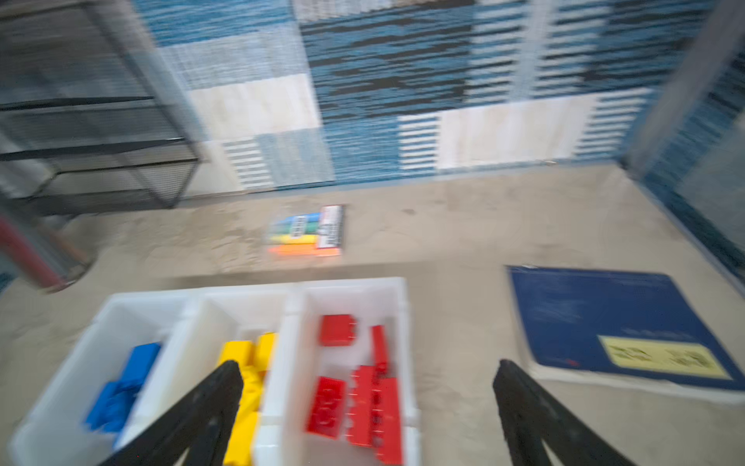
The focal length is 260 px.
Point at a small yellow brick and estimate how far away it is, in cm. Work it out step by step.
Position in the image: (236, 350)
Opposite edges: (221, 352), (251, 354)
Size in the image = √((251 − 221)² + (354 − 352)²) = 30 px
Real size ≈ 3.6 cm
Distance = focal length × real size / size in the image = 260 × 3.6 / 30 = 31.2 cm
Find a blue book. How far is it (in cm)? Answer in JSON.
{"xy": [603, 322], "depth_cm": 29.4}
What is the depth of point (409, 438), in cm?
20.1
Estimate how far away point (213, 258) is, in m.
0.45
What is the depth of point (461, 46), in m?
0.39
